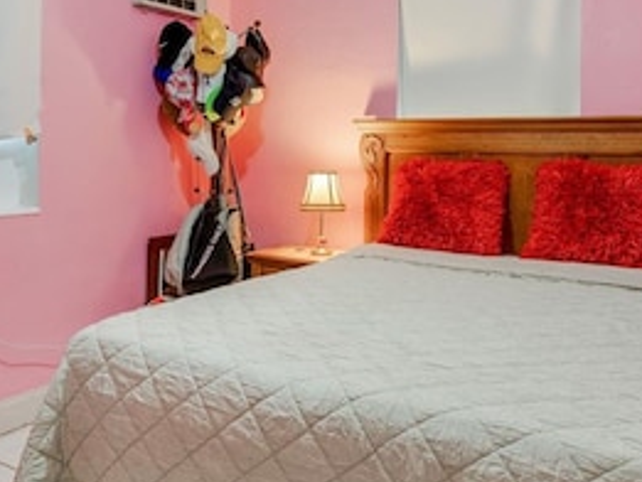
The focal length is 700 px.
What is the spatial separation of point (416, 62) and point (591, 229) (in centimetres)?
119

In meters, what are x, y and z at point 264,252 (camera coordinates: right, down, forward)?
(-0.28, 0.04, 3.55)

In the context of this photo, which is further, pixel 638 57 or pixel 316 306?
pixel 638 57

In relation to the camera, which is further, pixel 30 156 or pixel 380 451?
pixel 30 156

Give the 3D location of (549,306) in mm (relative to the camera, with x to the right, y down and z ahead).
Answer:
(669, 179, 2073)

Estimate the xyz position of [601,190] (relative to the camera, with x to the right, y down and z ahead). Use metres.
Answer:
(1.09, -0.21, 2.70)

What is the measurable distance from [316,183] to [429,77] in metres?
0.75

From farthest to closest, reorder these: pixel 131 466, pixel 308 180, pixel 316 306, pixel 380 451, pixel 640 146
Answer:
pixel 308 180 → pixel 640 146 → pixel 316 306 → pixel 131 466 → pixel 380 451

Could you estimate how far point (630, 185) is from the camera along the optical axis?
2648 mm

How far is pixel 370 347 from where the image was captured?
5.32 feet

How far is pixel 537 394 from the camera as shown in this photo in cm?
133

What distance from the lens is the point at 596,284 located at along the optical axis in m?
2.39

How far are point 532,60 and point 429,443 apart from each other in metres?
2.28

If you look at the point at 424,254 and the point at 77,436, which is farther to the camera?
the point at 424,254

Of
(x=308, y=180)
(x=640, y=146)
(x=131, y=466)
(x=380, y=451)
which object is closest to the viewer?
(x=380, y=451)

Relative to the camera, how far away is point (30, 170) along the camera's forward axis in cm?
293

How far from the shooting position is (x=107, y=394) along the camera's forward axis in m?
1.64

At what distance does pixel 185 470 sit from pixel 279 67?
2659 mm

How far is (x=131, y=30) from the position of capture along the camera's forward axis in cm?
325

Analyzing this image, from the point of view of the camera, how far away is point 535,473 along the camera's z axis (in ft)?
3.75

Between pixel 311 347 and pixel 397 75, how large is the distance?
6.96 feet

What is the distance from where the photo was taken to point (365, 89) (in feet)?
11.5

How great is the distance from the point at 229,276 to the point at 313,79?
44.5 inches
